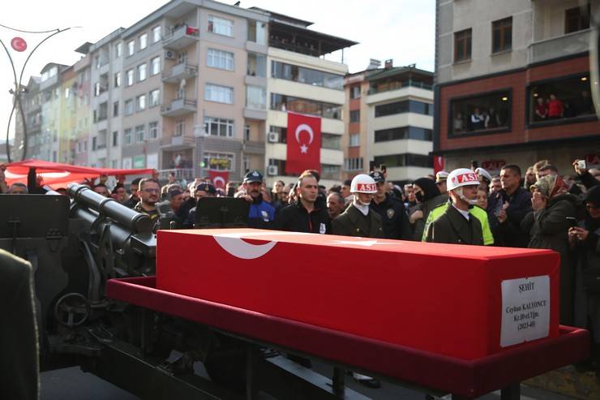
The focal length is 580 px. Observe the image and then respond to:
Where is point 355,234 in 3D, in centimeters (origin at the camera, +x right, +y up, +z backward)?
(61, -38, -638)

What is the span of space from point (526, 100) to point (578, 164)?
1853 cm

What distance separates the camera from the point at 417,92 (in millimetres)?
53625

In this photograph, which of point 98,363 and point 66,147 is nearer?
point 98,363

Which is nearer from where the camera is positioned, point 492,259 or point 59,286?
point 492,259

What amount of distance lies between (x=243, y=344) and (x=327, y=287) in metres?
1.17

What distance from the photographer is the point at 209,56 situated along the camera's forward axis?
45188 mm

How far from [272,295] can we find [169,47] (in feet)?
155

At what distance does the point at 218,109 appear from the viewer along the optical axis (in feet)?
149

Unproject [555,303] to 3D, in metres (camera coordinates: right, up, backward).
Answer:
(1.13, -0.46, -2.57)

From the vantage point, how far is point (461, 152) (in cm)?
2614

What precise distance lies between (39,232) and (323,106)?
47867 millimetres

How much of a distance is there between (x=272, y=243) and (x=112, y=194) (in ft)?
29.8

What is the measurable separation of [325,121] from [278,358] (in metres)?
48.2

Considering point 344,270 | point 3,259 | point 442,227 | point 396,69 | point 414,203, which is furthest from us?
point 396,69

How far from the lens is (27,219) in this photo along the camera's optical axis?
14.3ft

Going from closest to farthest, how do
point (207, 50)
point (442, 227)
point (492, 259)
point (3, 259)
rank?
point (3, 259) → point (492, 259) → point (442, 227) → point (207, 50)

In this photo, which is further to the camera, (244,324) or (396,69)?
(396,69)

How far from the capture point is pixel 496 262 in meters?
2.17

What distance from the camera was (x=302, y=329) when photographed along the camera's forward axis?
8.57ft

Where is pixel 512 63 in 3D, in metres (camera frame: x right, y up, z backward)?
(8.95, 5.75, -24.36)

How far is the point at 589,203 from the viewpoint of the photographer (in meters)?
5.66

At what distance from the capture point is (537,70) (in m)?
23.1
